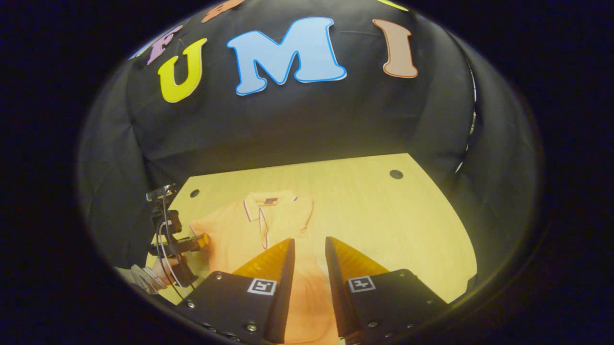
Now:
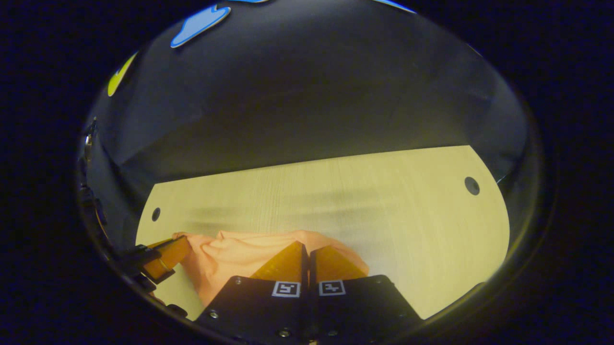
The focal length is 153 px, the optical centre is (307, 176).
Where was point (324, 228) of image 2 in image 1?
[310, 190]
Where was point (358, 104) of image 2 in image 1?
[327, 127]
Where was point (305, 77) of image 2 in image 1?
[303, 115]
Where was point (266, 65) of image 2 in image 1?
[286, 109]
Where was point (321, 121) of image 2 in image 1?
[310, 136]
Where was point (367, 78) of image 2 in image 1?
[331, 115]
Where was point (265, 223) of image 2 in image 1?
[278, 189]
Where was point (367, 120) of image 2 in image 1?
[334, 135]
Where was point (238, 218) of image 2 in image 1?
[261, 187]
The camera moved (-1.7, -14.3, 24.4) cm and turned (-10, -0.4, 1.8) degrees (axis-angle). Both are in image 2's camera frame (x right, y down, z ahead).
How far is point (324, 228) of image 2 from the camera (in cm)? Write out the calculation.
Match in image 1: (310, 190)
Lens distortion: too large to triangulate
Depth by eye ≈ 26.2 cm
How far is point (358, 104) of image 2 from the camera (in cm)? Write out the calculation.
Match in image 1: (327, 127)
Lens distortion: too large to triangulate
Depth by eye ≈ 21.4 cm
